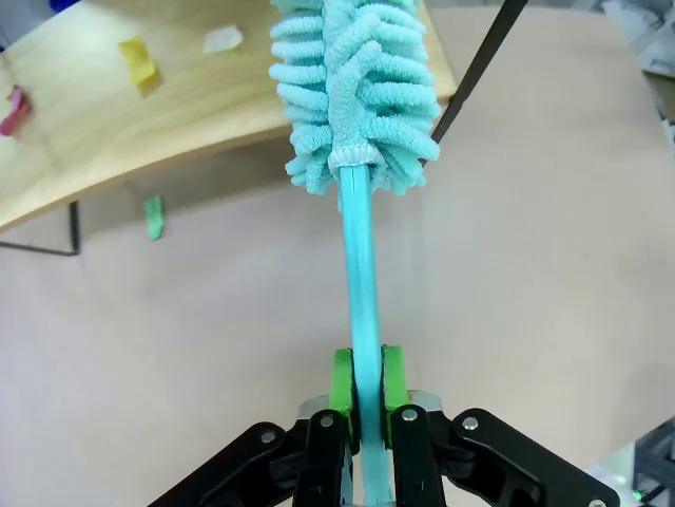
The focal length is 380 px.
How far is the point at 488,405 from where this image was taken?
14.59 inches

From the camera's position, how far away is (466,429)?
10.1cm

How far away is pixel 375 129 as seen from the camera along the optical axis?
11.7 cm

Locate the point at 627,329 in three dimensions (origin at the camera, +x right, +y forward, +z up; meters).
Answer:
(0.356, 0.379, -0.086)

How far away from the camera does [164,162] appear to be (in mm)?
223

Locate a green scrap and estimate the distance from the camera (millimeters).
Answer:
[154,216], 379 millimeters

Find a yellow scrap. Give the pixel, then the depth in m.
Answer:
(138, 57), 0.225 m

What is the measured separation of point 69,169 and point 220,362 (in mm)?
237

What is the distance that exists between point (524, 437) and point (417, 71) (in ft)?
0.40

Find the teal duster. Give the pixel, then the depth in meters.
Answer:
[358, 96], 0.115 meters

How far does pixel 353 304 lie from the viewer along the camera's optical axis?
13.2 cm

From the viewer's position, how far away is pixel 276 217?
1.251 ft

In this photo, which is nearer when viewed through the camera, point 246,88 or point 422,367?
point 246,88

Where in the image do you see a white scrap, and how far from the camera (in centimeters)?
[222,39], 22.6 centimeters

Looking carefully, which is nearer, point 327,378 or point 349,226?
point 349,226

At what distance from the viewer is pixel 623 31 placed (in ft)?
1.34

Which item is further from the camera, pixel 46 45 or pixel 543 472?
pixel 46 45

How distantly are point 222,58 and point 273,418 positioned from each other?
33.0cm

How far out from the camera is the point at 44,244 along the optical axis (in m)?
0.38

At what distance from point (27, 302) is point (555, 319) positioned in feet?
2.10

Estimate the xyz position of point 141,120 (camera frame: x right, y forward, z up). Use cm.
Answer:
(-13.4, 22.2, 9.3)
